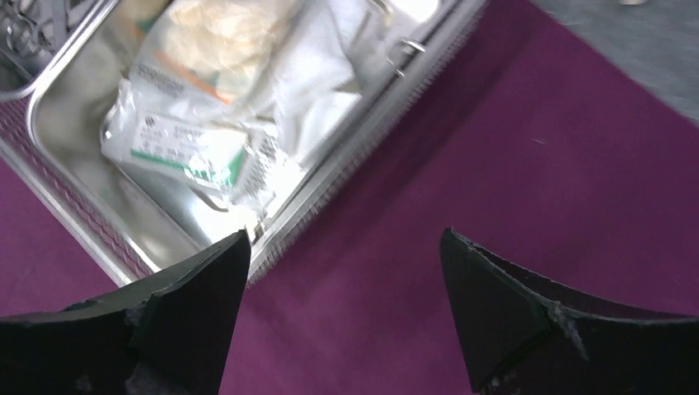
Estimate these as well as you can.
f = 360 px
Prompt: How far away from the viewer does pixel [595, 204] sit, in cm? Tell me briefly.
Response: From where the picture was taken, pixel [595, 204] is about 21.0 cm away.

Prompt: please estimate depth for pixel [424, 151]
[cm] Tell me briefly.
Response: The camera is separated from pixel [424, 151] by 22.5 cm.

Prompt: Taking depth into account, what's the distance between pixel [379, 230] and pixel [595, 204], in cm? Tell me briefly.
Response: The estimated distance from pixel [595, 204] to pixel [379, 230] is 12.9 cm.

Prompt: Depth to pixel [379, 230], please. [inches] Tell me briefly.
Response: The distance between the lens and pixel [379, 230] is 8.9 in.

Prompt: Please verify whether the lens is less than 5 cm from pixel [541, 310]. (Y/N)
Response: N

